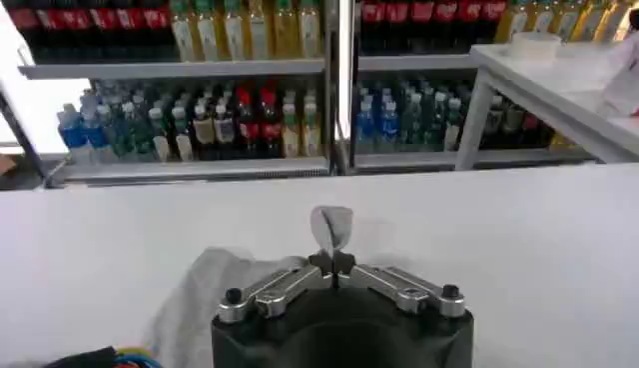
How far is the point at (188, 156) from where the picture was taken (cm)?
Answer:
112.8cm
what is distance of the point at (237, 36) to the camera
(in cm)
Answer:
94.8cm
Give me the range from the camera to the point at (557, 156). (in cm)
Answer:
116.9cm
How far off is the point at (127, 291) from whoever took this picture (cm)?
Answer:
22.8cm
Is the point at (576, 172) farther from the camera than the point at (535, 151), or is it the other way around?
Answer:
The point at (535, 151)
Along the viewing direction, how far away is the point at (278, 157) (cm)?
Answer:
115.8cm
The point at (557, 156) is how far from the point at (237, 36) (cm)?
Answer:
115.4cm
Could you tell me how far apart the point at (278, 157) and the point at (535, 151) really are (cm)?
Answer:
91.9cm
